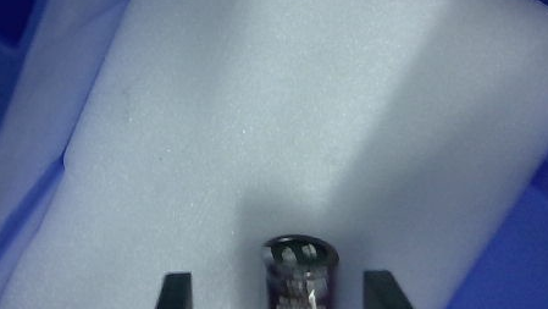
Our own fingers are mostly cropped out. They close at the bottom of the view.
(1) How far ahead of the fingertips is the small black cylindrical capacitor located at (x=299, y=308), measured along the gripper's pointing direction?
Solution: 5.5 cm
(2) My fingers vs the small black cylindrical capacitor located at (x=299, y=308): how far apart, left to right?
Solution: right 1.3 cm
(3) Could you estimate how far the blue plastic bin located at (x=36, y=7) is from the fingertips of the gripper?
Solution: 10.2 cm
